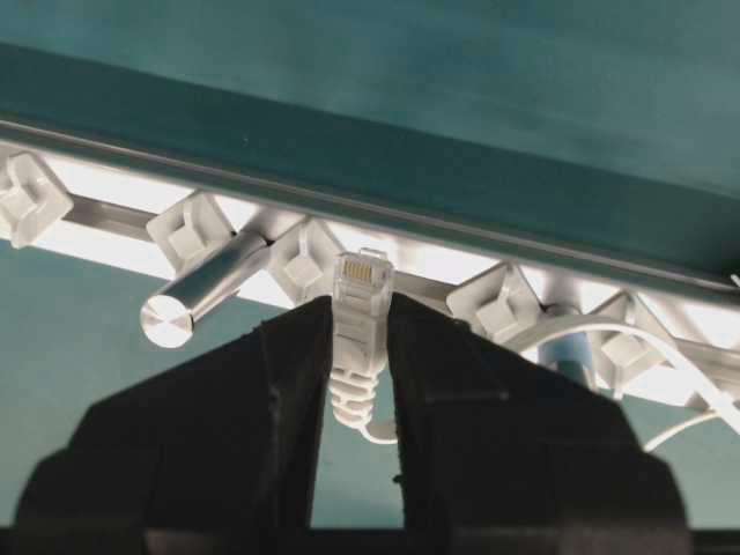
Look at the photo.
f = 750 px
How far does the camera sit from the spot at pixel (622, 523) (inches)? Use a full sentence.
From the lens, the spot at pixel (622, 523) is about 2.7 inches away.
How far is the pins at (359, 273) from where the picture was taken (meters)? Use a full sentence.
The distance between the lens and the pins at (359, 273) is 0.154 meters.
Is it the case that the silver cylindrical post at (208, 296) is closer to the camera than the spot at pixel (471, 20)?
Yes.
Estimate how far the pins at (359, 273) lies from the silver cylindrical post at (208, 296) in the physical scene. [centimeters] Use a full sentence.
The straight-line distance between the silver cylindrical post at (208, 296) and the pins at (359, 273) is 3.5 centimeters.
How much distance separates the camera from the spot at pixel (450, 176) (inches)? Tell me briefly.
The depth of the spot at pixel (450, 176) is 8.3 inches.
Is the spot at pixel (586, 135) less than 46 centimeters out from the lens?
Yes.
